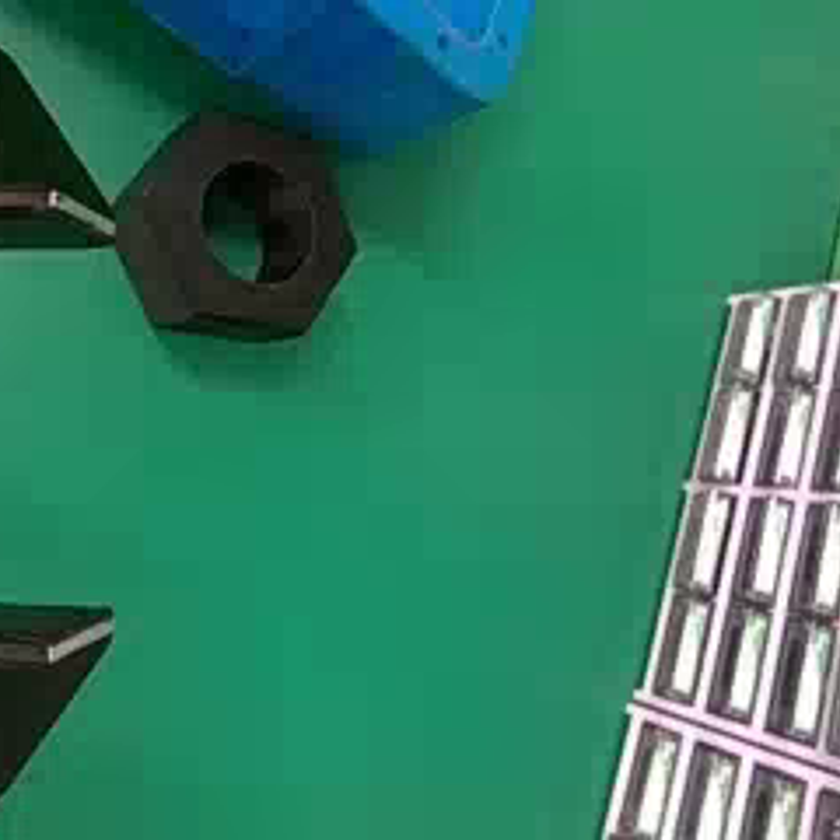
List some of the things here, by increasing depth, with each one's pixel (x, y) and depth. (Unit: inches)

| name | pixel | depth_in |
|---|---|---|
| blue plastic object | [365, 75] | 12.3 |
| black hexagonal nut | [285, 180] | 12.5 |

